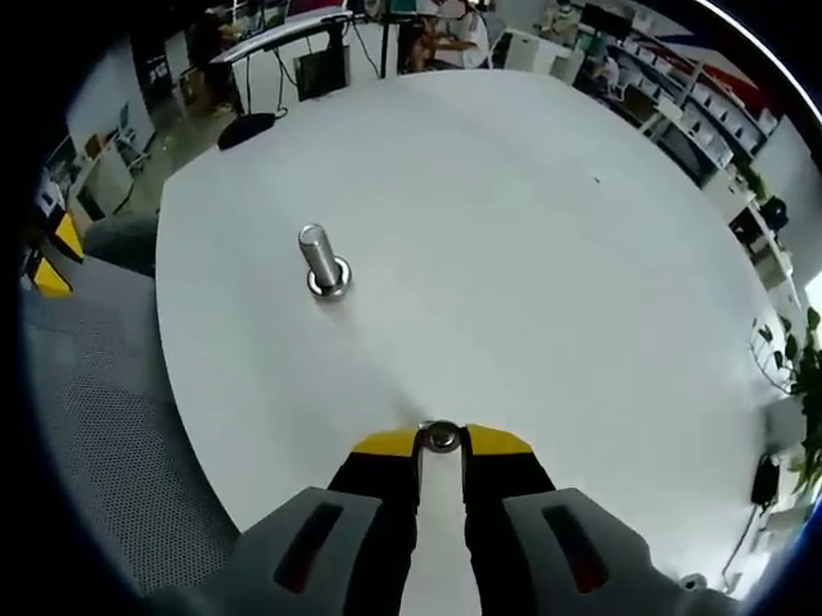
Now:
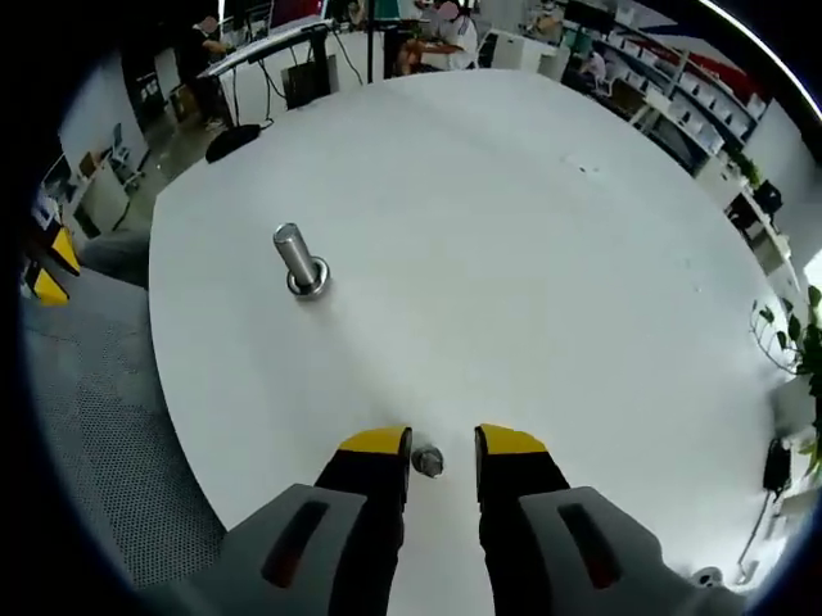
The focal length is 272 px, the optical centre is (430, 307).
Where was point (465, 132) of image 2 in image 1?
[482, 137]
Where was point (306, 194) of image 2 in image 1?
[323, 190]
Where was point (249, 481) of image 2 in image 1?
[261, 477]
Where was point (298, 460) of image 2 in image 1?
[307, 458]
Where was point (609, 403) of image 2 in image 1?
[607, 413]
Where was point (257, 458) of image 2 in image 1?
[270, 454]
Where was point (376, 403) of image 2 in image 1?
[391, 404]
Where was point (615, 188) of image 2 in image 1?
[625, 202]
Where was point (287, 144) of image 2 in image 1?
[302, 136]
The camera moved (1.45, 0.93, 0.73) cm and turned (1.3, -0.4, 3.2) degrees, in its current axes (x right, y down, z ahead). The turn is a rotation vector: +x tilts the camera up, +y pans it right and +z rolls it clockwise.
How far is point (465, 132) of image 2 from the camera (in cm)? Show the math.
In image 1: (482, 137)
Lens distortion: too large to triangulate
Depth ≈ 34.8 cm
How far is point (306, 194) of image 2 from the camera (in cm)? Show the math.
In image 1: (323, 190)
Lens distortion: too large to triangulate
Depth ≈ 26.6 cm
